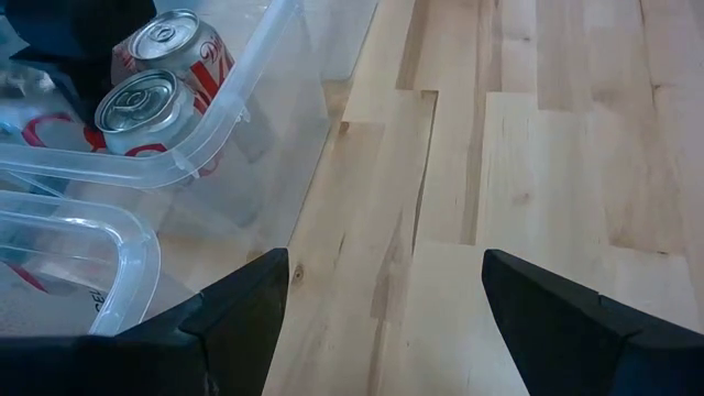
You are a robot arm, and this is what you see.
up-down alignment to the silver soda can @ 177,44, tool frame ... up: 0.07 metres
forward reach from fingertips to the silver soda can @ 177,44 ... 0.17 metres
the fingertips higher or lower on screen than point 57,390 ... higher
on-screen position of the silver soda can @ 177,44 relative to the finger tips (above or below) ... above
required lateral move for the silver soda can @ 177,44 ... left
